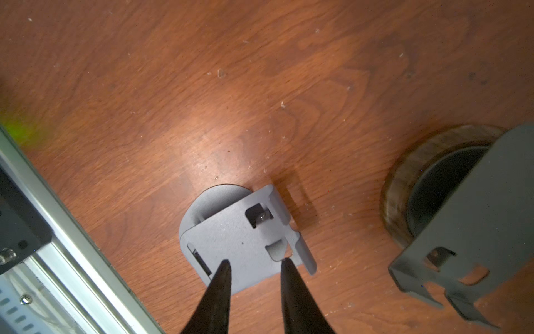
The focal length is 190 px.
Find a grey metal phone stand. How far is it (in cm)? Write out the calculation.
Location: (234, 225)
Endpoints: (181, 250), (289, 224)
Size in pixels = sqrt((289 - 181)**2 + (250 - 224)**2) = 111 px
Actual size ~ 8.2 cm
Distance = focal length * actual size / size in pixels = 190 * 8.2 / 111 = 14.0 cm
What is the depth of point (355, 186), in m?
0.135
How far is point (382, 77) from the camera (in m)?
0.117
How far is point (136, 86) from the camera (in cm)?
13.0
